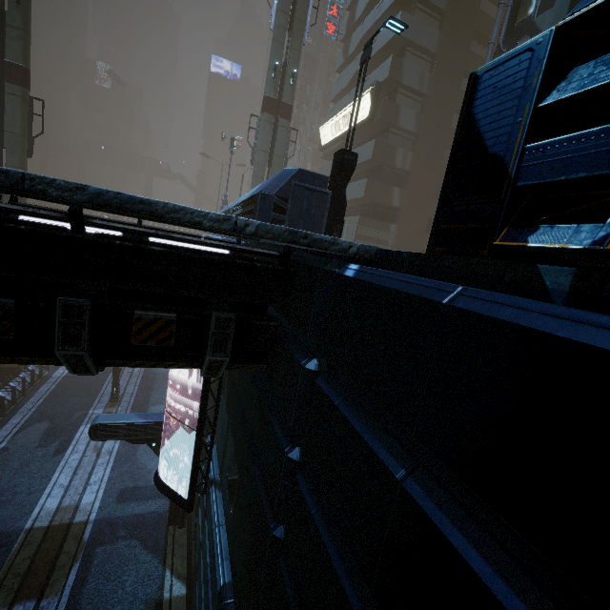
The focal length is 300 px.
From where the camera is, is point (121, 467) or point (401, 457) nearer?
point (401, 457)

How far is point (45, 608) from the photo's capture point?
9312 millimetres

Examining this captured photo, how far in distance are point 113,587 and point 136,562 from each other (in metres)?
0.91

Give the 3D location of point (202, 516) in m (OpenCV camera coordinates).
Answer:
(-2.78, 5.73, 8.28)

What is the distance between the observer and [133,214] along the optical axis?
6.30m

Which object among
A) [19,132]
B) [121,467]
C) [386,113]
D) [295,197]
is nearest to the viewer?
[295,197]

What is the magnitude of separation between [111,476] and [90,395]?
27.4ft

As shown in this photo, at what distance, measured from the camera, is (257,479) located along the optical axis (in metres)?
3.90

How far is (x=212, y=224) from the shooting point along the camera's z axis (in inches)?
86.9

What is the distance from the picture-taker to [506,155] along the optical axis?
5.53 ft

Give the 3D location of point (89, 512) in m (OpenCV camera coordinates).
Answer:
(-8.88, 8.53, 12.55)

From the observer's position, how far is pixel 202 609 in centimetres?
670

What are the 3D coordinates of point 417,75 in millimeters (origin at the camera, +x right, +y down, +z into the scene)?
(8974, -18214, 24234)

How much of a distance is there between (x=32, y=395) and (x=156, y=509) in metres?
13.0

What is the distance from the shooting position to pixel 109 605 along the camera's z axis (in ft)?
31.7

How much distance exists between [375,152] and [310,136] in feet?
94.7

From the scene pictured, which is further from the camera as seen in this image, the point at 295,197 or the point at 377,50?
the point at 377,50

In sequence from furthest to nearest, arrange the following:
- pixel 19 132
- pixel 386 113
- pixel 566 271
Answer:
pixel 386 113 → pixel 19 132 → pixel 566 271

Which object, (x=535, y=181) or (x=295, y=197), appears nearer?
(x=535, y=181)

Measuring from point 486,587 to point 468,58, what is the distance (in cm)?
3497

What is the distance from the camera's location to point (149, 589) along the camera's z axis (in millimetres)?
10281

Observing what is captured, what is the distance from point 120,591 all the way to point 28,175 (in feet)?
45.6

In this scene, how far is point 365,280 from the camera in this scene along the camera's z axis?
6.80ft
